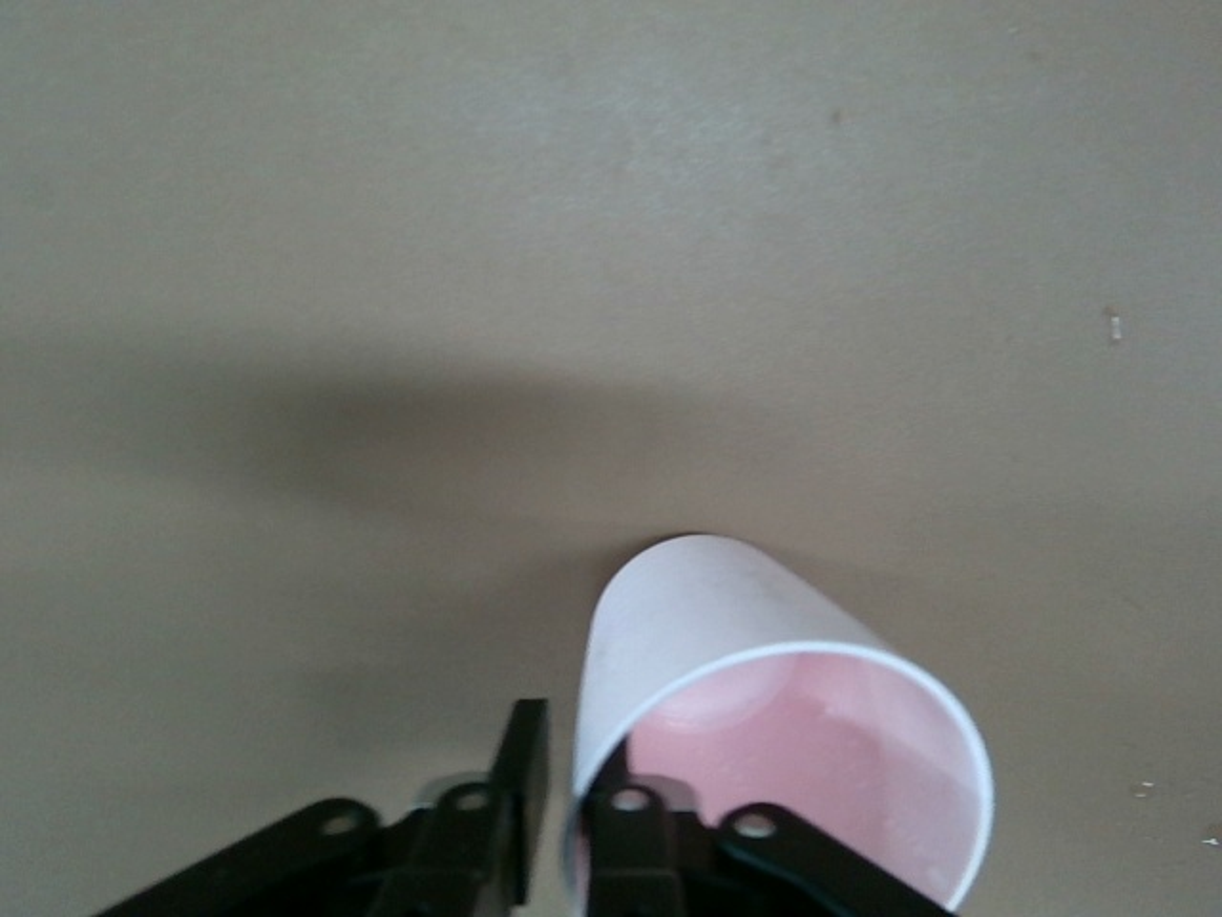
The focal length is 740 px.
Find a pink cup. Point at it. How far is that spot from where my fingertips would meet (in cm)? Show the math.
Where the fingertips would meet: at (570, 746), depth: about 16.4 cm
Pink cup: at (745, 688), depth: about 20.8 cm
Forward = object depth - fingertip depth = 20.8 - 16.4 = 4.4 cm
Right of the fingertips: about 4.7 cm
Down from the fingertips: about 0.0 cm
Straight-line distance = sqrt(forward^2 + right^2 + down^2) = sqrt(4.4^2 + 4.7^2 + 0.0^2) = 6.4 cm
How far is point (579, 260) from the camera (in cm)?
17.8
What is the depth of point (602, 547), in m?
0.197
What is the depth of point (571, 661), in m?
0.204
